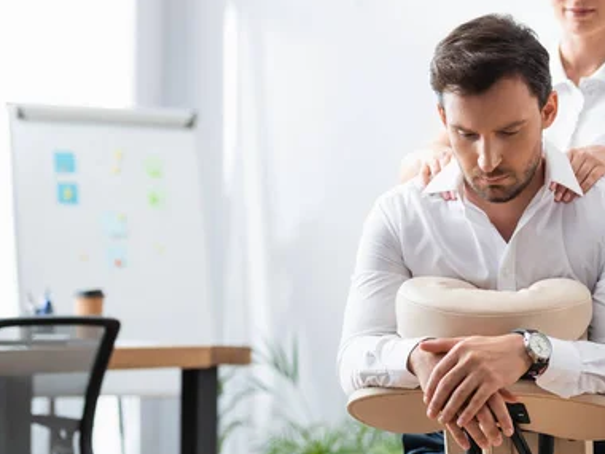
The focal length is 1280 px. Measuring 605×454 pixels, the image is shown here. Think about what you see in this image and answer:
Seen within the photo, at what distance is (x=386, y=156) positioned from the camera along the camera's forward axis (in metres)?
4.51

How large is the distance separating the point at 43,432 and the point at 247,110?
6.47 feet

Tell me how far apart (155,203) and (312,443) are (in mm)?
981

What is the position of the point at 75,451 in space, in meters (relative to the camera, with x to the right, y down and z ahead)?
(-0.53, 0.52, 3.02)

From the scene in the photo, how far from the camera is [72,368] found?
3.03 m

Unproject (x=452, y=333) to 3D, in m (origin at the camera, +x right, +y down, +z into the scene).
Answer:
(0.20, 0.14, 1.68)

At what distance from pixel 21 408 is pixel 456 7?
220 cm

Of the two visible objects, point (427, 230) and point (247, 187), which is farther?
point (247, 187)

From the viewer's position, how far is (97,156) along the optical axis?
4.33 metres

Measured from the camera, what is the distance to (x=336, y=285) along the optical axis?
4.58m

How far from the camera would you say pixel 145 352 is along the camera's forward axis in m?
3.14

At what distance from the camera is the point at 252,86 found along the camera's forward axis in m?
4.73

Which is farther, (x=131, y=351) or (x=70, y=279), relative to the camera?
(x=70, y=279)

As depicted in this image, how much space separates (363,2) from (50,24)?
1.10 metres

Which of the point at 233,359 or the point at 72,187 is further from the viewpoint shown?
the point at 72,187

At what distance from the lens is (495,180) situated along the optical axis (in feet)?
5.98

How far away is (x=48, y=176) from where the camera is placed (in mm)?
4195

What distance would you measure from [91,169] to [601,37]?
7.64 feet

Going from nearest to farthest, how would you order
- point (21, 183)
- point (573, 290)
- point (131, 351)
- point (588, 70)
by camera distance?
point (573, 290)
point (588, 70)
point (131, 351)
point (21, 183)

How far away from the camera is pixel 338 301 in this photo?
4.57m

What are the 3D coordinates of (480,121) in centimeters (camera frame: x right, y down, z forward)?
(25, -15, 177)

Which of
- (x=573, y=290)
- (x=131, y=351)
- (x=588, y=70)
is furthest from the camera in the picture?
(x=131, y=351)

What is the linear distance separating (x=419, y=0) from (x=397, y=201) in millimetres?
2637
